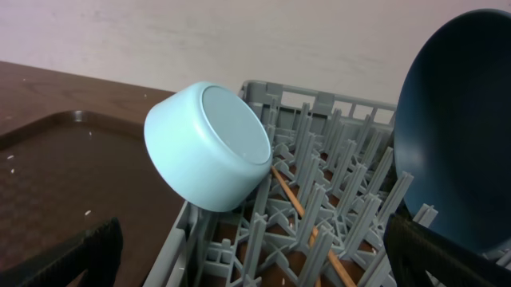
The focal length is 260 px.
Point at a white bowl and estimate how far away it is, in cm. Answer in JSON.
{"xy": [204, 134], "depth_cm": 18.2}
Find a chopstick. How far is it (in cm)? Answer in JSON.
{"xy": [341, 271], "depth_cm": 23.6}
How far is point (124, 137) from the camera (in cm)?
42.5
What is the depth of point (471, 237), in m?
0.209
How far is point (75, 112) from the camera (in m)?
0.446
